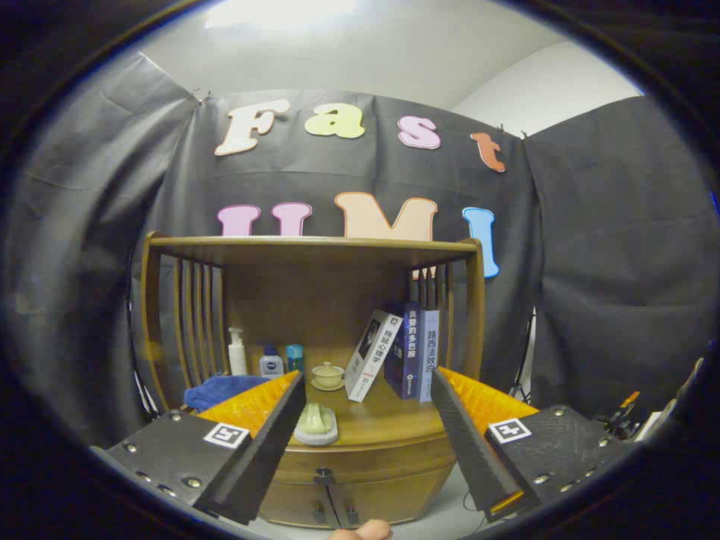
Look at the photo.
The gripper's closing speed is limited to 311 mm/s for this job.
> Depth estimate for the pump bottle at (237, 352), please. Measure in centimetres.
53.5 cm.
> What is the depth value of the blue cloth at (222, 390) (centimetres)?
37.9 cm.
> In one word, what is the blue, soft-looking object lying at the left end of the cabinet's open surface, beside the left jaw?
Towel
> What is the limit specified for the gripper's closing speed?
311 mm/s
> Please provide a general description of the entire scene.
A two-jawed gripper with orange and black parts faces a wooden cabinet that holds various household items. Dark fabric hangs behind the cabinet, with large colourful letters attached to it. A pale ceiling is visible above.
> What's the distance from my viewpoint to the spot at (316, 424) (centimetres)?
31.4 cm.
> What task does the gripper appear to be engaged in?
Handling items on a cabinet
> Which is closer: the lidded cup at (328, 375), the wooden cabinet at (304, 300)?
The lidded cup.
